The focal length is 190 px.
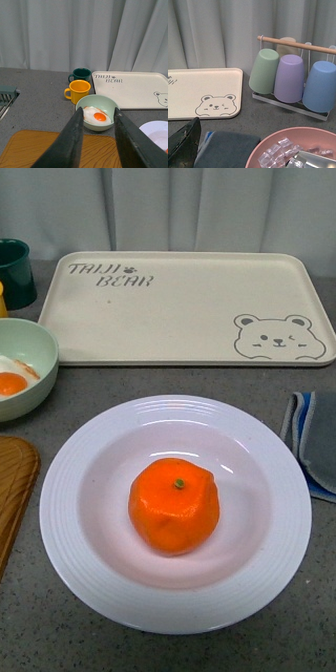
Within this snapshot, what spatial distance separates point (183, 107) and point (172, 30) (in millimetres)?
257

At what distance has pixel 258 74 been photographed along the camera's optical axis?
1.588 feet

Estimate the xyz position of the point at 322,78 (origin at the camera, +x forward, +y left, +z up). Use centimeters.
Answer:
(39.8, -15.0, 1.1)

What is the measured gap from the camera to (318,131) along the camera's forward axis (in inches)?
12.65

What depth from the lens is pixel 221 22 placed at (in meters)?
0.62

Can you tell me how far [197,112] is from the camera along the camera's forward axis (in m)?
0.52

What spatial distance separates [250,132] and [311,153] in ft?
0.64

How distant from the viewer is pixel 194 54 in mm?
683

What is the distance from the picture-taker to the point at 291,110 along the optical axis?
1.724ft

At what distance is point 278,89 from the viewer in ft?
1.54

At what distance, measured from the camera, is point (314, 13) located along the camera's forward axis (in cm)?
60.7

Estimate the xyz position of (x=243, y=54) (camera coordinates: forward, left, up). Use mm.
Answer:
(667, 30, 102)

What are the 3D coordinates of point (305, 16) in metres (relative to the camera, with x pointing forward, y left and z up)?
(0.577, -0.166, 0.210)

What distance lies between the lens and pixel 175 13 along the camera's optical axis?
0.61 meters

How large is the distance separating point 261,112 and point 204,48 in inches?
12.02

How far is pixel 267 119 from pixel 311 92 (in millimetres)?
139

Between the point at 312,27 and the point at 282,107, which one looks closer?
the point at 282,107

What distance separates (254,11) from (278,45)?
12.7 centimetres

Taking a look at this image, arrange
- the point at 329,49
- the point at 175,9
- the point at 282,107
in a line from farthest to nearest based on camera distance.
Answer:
the point at 175,9
the point at 282,107
the point at 329,49

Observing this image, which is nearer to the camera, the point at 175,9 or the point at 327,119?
the point at 327,119

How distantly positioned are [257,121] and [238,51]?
0.28 meters

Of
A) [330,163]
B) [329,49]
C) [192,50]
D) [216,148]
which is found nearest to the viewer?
[330,163]

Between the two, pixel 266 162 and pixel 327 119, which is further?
pixel 327 119
